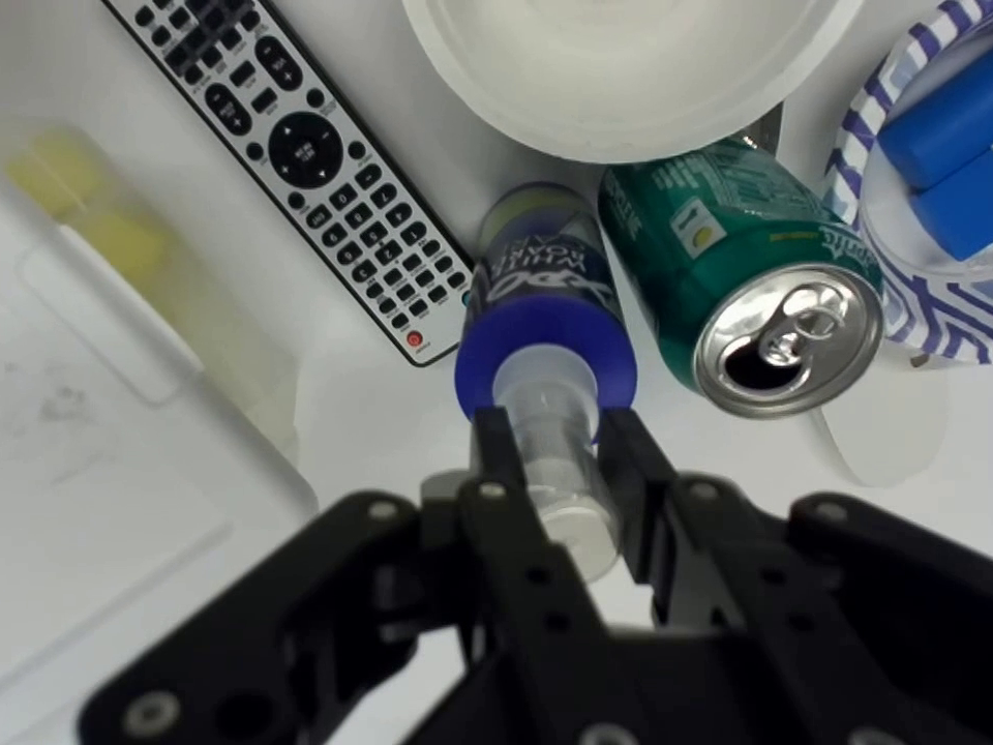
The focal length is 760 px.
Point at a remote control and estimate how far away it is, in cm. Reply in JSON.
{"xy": [305, 156], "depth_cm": 29.8}
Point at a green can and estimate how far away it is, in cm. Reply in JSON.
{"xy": [740, 269], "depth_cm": 21.2}
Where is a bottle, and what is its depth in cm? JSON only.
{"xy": [542, 311], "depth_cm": 20.4}
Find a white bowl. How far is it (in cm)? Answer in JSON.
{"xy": [637, 83], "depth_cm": 27.6}
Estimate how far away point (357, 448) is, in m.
0.376
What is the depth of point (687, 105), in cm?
26.1
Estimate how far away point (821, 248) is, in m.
0.210
